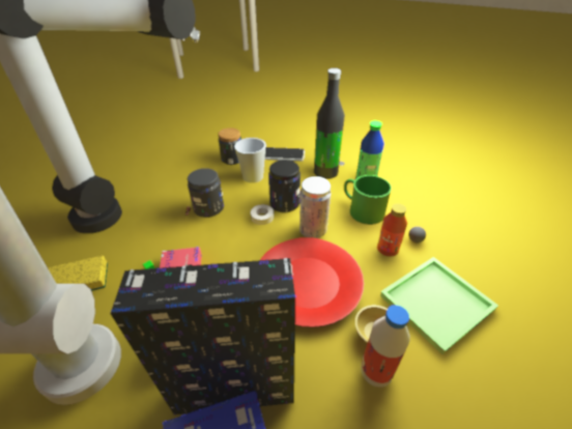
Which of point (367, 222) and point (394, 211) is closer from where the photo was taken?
point (394, 211)

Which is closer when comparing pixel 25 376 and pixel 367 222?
pixel 25 376

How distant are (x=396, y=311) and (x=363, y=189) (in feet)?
1.533

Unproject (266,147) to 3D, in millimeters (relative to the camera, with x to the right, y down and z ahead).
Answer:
(-64, -224, 1133)

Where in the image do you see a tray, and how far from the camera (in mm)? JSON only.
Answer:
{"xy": [439, 304], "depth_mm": 678}

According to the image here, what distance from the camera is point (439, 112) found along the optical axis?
4.390 feet

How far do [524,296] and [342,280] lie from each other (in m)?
0.367

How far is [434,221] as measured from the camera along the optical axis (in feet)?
2.839

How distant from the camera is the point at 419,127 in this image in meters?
1.243

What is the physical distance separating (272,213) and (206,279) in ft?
1.633

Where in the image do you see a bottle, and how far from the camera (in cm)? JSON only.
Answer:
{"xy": [385, 347], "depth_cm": 48.5}

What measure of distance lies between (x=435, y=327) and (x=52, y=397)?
66.0cm

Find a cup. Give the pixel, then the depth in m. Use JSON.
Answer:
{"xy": [251, 161], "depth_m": 0.936}

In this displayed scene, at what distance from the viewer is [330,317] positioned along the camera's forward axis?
2.107ft

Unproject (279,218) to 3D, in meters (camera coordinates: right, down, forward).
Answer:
(-0.017, 0.010, 0.880)

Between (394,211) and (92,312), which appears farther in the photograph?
(394,211)

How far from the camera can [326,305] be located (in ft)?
2.218

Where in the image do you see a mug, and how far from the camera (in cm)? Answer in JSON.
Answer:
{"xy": [366, 204], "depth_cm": 81.9}

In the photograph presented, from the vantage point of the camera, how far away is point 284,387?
499mm

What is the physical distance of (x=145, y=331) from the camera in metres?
0.369

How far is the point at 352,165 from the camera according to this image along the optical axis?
106.2cm
